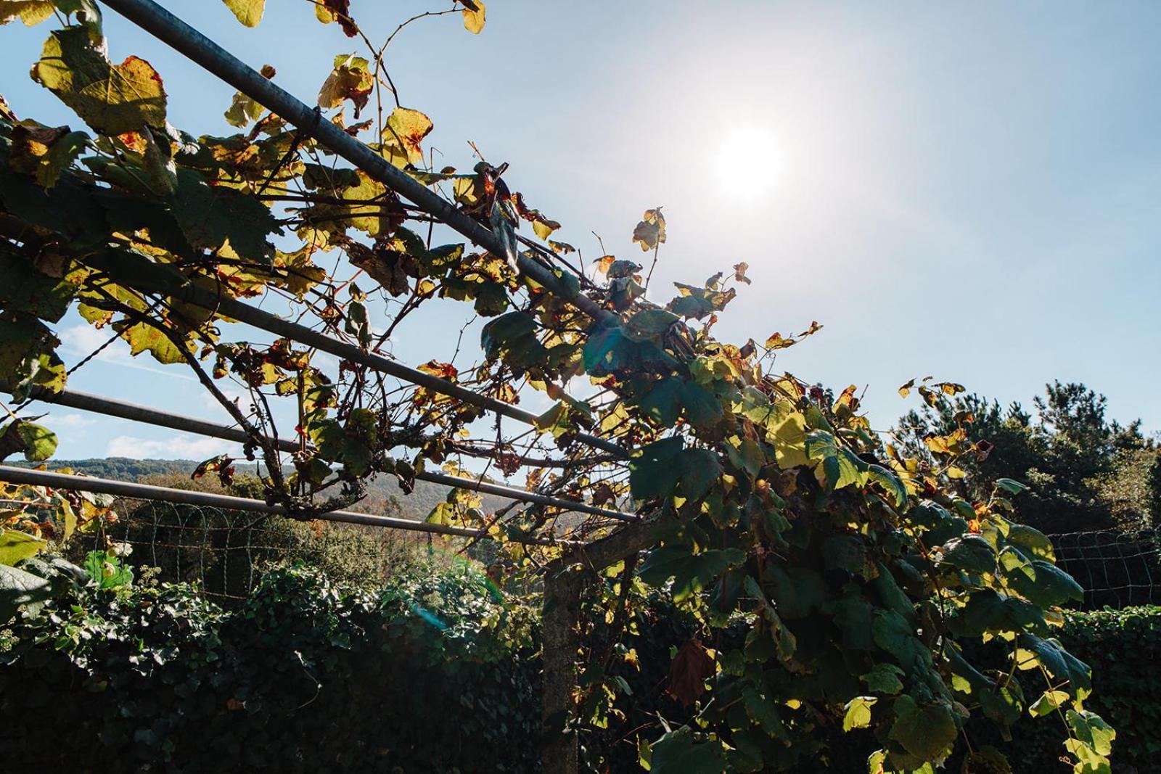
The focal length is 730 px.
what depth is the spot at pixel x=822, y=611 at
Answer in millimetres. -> 2534 millimetres
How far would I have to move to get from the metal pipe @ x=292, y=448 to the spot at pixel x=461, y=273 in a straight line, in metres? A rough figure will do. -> 1.03 metres
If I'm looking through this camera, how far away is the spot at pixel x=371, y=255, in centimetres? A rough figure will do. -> 243 centimetres
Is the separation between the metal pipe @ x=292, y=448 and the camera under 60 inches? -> no
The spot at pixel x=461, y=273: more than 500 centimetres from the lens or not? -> no
